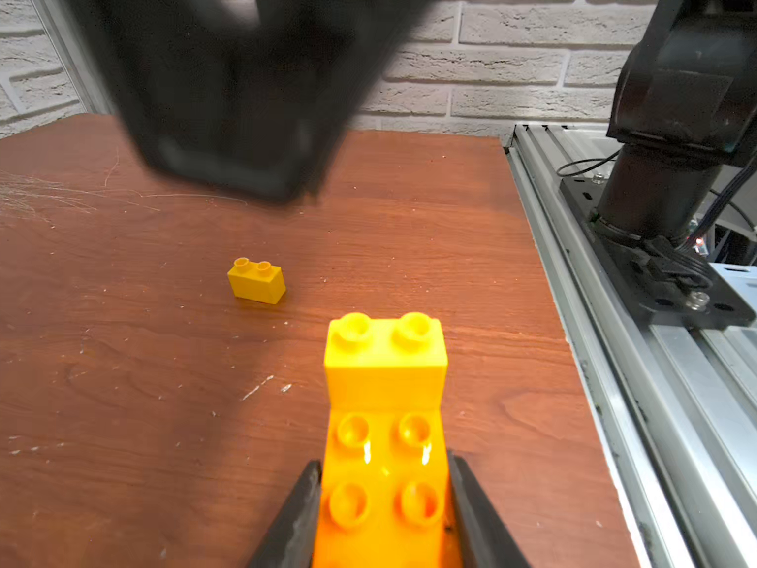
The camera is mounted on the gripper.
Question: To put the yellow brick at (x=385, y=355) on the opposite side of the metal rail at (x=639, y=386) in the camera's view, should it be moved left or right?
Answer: right

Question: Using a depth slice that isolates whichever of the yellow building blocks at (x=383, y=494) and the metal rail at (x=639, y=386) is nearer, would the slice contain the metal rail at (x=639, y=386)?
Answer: no

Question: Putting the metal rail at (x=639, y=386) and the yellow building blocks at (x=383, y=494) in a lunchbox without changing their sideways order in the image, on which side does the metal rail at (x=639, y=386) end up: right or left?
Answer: right

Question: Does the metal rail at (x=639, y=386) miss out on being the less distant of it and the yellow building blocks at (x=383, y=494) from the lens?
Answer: yes

